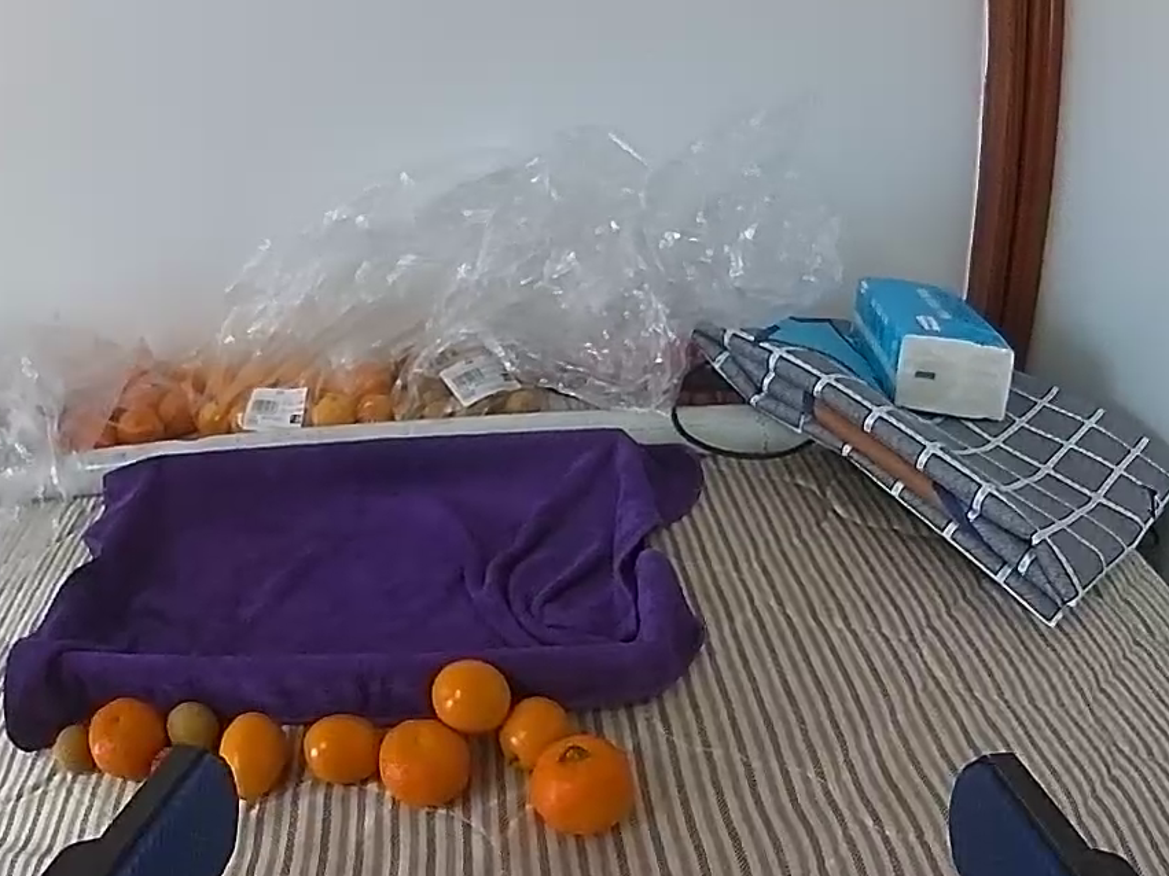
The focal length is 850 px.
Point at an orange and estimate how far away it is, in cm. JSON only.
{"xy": [419, 758], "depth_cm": 34.4}
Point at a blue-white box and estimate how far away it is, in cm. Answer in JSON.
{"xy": [937, 356], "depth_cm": 54.2}
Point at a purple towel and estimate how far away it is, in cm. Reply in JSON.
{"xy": [282, 578], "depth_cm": 47.5}
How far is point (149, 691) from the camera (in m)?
0.381
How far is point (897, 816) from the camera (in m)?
0.337
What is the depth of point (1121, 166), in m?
0.544
